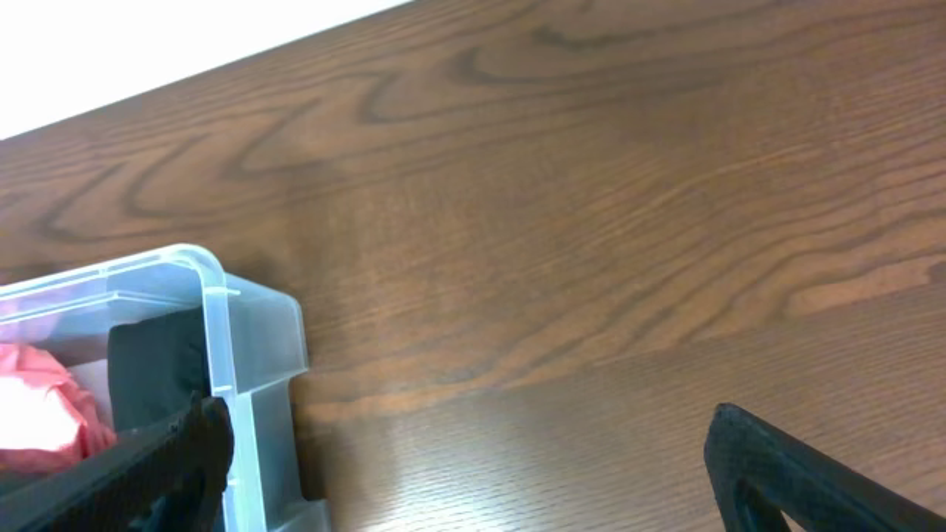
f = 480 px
<question>How far forward along the gripper's axis does the container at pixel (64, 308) sit relative to the gripper's fingertips? Tell me briefly.</question>
<answer>About 21.1 centimeters, forward only.</answer>
<question>To get my fingers lined up with the dark garment at pixel (155, 346), which way and how far do I move sideways? Answer in a sentence.</question>
<answer>I'd say 23.9 centimeters to the left.</answer>
<question>In the direction the fingers point, how far is the dark garment at pixel (155, 346) ahead of the jaws? Tell me briefly.</question>
<answer>22.9 centimeters ahead.</answer>
<question>In which direction and by how much should the end effector translate sideways to align with the container? Tell me briefly.</question>
<answer>Just about 28.0 centimeters to the left.</answer>
